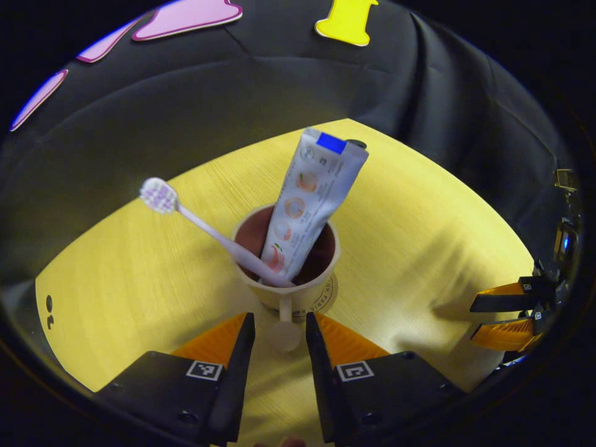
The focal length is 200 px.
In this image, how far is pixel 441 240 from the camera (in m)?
0.230

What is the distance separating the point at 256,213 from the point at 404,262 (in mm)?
182

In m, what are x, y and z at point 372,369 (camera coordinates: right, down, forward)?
(0.035, 0.070, 0.059)

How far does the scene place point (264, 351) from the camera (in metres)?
0.150

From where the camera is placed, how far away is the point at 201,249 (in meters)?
0.226

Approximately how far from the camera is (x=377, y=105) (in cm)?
46.8

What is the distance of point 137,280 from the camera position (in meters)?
0.187

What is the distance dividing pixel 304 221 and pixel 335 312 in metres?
0.116

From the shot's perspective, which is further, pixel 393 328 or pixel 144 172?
pixel 144 172

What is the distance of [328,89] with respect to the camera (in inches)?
13.21

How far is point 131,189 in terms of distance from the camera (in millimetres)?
257

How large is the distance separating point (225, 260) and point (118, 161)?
24.9 centimetres

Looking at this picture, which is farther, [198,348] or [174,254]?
[174,254]

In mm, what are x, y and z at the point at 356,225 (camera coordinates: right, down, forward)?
(75, 3, 248)

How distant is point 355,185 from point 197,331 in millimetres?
309

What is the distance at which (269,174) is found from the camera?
1.032 feet

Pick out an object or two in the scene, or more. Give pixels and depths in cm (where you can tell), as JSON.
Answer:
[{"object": "pale toothbrush", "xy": [195, 220]}, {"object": "beige cup", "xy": [288, 292], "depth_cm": 11.9}, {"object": "round coaster", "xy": [327, 297], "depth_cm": 18.8}, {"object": "white toothpaste tube", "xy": [313, 192], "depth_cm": 12.4}]

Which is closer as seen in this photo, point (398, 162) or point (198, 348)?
point (198, 348)
